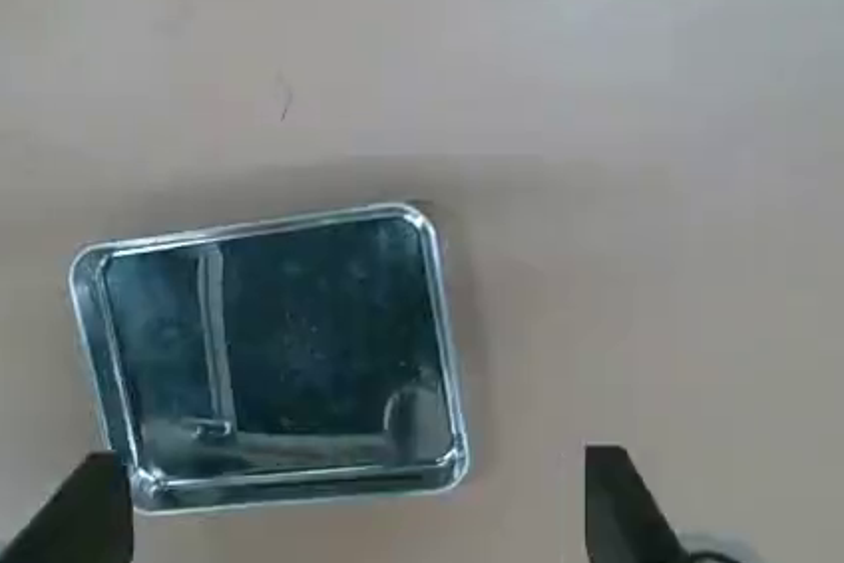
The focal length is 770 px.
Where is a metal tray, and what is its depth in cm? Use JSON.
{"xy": [273, 363], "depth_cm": 55.0}
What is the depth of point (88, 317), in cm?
56.0
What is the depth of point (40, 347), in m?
0.58
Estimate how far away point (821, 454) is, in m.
0.51
